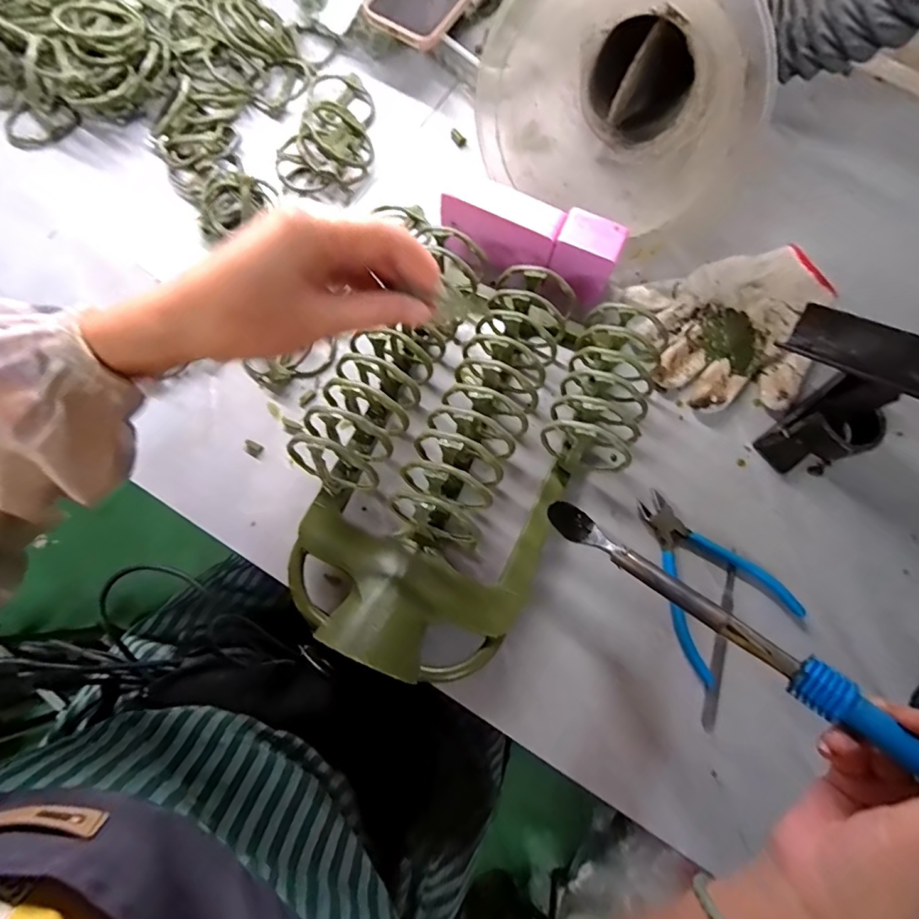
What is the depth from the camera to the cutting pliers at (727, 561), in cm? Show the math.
Opposite edges: (652, 490), (709, 688)
True size across the line of sight: about 17.1 cm
Apparent size = sqrt((709 - 652)^2 + (688 - 490)^2) = 206 px
Focal length: about 500 px
Distance from the camera = focal length * true size / apparent size = 500 * 17.1 / 206 = 41.5 cm
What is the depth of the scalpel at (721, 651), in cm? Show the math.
Opposite edges: (732, 568), (706, 732)
True size across the line of sight: about 13.4 cm
Apparent size = sqrt((732 - 706)^2 + (732 - 568)^2) = 166 px
Distance from the camera = focal length * true size / apparent size = 500 * 13.4 / 166 = 40.4 cm
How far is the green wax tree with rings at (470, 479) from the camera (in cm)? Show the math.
Opposite edges: (559, 274), (330, 650)
True size across the line of sight: about 34.6 cm
Apparent size = sqrt((559 - 330)^2 + (650 - 274)^2) = 440 px
Distance from the camera = focal length * true size / apparent size = 500 * 34.6 / 440 = 39.3 cm
